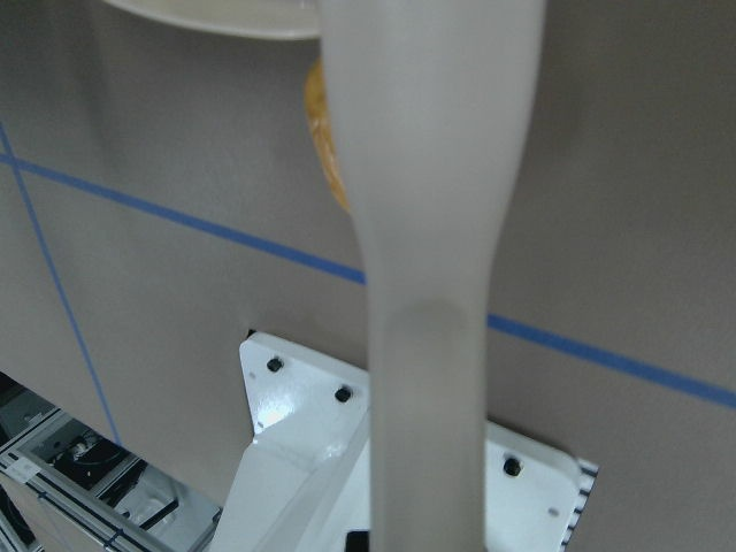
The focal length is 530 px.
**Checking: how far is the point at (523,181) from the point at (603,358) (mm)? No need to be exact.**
It's about 102 millimeters.

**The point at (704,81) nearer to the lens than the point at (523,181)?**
yes

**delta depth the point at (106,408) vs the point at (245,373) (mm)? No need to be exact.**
232 millimeters behind.

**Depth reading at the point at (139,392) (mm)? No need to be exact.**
It's 585 millimeters away.

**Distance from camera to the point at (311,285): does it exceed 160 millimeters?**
yes

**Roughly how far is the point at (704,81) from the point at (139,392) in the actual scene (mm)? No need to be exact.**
About 578 millimeters, straight-line.

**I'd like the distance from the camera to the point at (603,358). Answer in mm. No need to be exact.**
It's about 273 millimeters away.

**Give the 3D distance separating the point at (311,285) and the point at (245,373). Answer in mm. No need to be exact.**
About 117 millimeters apart.

